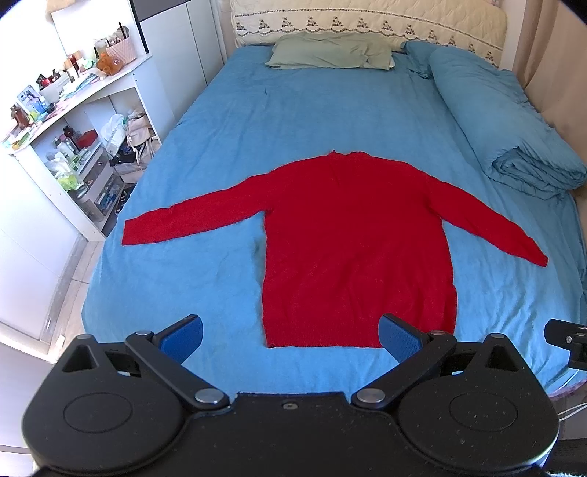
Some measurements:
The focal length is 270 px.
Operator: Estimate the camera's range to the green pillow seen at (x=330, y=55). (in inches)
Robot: Approximately 45.2 inches.
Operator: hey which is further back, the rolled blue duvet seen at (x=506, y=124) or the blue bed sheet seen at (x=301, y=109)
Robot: The blue bed sheet.
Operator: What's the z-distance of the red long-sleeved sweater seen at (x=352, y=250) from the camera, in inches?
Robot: Approximately 23.5 inches.
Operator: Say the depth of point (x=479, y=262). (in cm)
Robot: Approximately 56.9 centimetres.
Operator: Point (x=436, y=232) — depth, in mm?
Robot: Approximately 614 millimetres.
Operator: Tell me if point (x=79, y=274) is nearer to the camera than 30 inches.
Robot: Nope.
